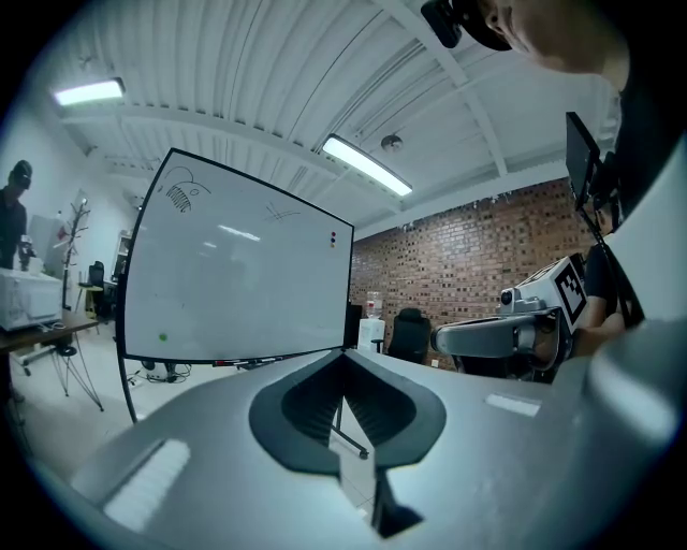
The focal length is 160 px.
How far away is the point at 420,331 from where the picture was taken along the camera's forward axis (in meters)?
1.948

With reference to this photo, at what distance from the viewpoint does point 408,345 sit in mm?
2007

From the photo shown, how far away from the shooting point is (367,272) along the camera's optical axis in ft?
10.428

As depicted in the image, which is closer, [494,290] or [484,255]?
[494,290]

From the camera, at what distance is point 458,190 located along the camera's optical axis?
6.185ft

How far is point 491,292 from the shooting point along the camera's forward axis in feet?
4.714

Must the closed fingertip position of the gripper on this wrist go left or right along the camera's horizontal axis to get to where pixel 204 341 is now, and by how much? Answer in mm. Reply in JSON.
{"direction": "left", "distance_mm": 585}

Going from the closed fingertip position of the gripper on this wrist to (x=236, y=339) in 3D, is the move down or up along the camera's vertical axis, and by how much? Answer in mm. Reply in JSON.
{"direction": "down", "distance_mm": 248}

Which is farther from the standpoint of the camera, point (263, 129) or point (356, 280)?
point (356, 280)

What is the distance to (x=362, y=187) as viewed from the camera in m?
2.233

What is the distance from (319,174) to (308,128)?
2.581 feet

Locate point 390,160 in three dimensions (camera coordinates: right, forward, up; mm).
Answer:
(594, 1810, 1444)

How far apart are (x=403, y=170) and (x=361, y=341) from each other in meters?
2.616

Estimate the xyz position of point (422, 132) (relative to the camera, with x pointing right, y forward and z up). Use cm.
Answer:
(84.0, 132.0, 150.2)

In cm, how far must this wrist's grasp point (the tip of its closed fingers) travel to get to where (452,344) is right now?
9.9

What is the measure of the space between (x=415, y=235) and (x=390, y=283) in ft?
2.883

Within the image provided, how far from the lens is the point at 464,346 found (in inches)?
4.90

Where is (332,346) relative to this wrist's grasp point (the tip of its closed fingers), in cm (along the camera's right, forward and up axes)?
(-8.5, 89.2, -43.0)

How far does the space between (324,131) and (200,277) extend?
6.128 ft

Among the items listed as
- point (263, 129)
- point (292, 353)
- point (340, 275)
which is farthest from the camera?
point (263, 129)

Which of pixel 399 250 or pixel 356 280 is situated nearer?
pixel 399 250

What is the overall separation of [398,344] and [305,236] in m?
1.970

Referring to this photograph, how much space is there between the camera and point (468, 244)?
5.653ft

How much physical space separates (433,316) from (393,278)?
89.7cm

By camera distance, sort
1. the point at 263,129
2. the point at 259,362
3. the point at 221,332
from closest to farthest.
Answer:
the point at 221,332
the point at 259,362
the point at 263,129

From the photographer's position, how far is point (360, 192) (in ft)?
7.658

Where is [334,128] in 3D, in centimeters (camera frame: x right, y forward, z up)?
(-10.4, 141.0, 155.6)
